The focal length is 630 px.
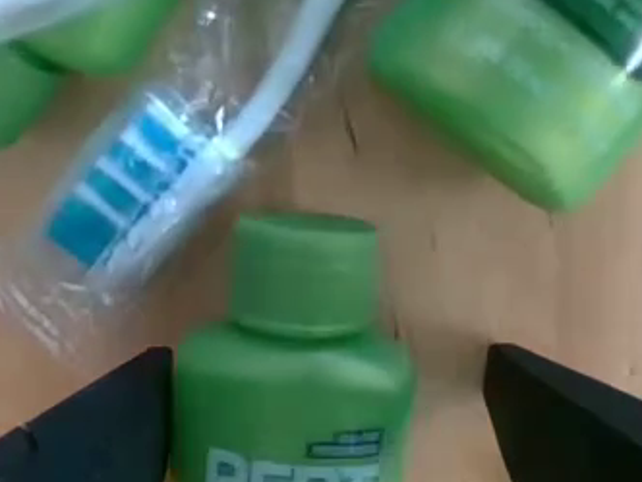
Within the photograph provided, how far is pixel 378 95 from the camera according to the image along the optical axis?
103 mm

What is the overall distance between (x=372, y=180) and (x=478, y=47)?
1.29 inches

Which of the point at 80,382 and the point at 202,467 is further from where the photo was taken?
the point at 80,382

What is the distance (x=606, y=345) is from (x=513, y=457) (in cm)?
2.6

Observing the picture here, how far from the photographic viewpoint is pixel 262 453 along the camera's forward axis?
0.09m

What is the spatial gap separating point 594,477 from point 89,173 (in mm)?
81

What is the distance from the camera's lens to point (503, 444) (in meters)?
0.10

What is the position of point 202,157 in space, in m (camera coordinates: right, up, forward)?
(-0.018, 0.013, 0.095)

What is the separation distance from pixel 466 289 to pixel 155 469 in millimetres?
58

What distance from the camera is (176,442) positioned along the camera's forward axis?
0.09 meters

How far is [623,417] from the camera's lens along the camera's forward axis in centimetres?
7.8

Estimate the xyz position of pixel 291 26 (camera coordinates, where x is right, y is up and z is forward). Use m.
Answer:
(-0.005, 0.034, 0.099)

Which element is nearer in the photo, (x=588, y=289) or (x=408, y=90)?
(x=408, y=90)

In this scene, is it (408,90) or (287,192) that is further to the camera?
(287,192)

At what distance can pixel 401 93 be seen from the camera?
0.08m

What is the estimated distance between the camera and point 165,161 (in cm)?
9.4

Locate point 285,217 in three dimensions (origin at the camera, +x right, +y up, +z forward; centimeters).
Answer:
(-0.6, 0.4, 9.7)

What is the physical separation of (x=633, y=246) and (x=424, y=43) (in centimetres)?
5.3

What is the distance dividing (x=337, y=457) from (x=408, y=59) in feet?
0.17

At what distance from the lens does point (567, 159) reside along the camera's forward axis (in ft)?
0.26

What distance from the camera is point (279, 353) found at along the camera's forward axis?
0.283 feet
